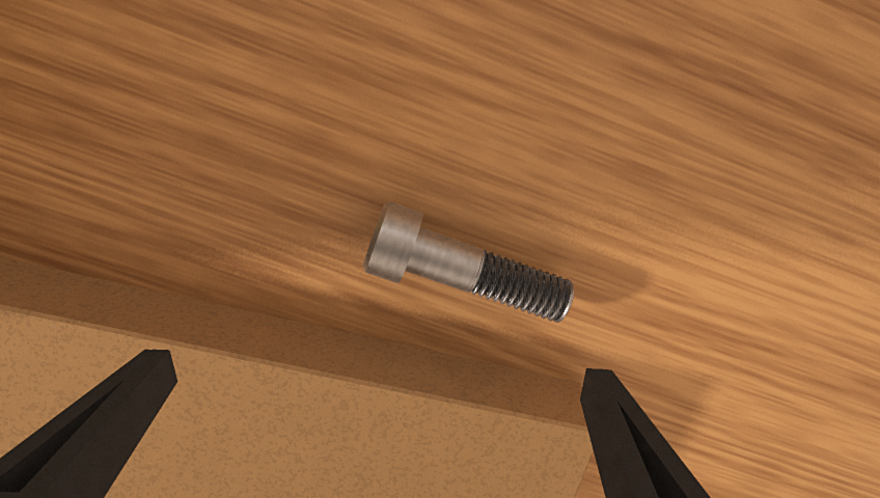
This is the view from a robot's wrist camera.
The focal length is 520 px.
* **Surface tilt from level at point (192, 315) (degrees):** 90
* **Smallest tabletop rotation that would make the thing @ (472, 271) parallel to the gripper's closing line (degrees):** 18
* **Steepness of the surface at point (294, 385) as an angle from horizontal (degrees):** 0
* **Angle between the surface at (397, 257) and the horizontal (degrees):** 2
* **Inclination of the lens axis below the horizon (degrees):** 72
